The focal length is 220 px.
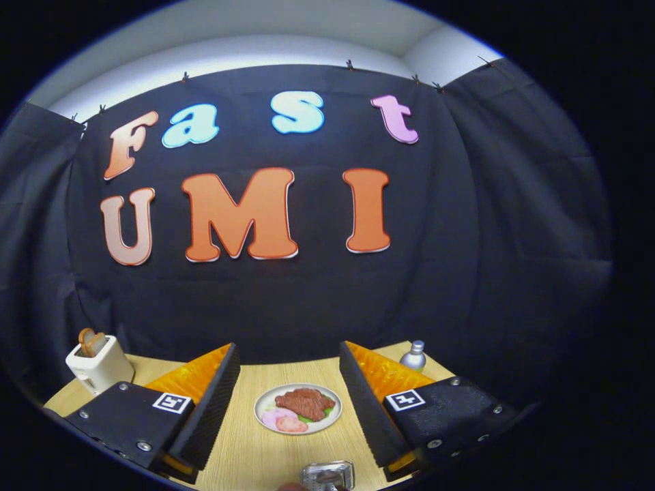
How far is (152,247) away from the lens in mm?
605

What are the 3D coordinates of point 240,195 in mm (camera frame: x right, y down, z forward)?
(-265, -183, 643)

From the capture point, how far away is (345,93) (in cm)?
67.8

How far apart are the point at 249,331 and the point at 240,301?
13.6 centimetres

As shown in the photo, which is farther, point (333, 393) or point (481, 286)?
point (481, 286)

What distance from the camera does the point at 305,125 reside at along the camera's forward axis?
66.1cm

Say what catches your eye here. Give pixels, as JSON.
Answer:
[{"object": "table", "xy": [250, 457]}]

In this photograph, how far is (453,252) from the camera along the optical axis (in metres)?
0.803

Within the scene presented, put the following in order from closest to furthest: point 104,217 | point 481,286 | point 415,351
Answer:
point 415,351
point 104,217
point 481,286

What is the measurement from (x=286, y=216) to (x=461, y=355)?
1115 millimetres

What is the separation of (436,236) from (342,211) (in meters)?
0.381

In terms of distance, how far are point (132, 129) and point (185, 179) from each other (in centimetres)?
46.4

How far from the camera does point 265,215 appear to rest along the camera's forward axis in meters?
0.659

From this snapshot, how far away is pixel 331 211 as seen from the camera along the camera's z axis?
69.6 centimetres

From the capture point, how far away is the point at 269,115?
0.636 m

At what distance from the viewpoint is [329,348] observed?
0.743 metres

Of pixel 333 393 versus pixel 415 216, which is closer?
pixel 333 393

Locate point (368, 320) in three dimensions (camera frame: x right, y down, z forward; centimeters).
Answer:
(15.5, 30.8, 76.1)
